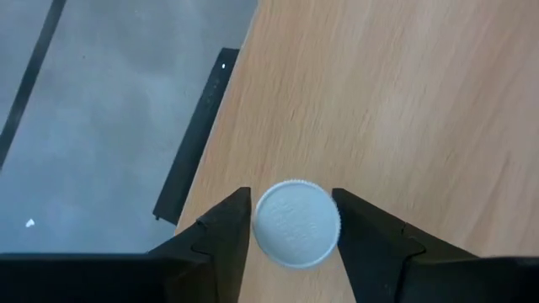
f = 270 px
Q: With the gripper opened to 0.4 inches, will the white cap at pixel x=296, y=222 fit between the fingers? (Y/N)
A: N.
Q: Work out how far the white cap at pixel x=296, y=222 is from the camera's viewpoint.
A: About 7.1 centimetres from the camera.
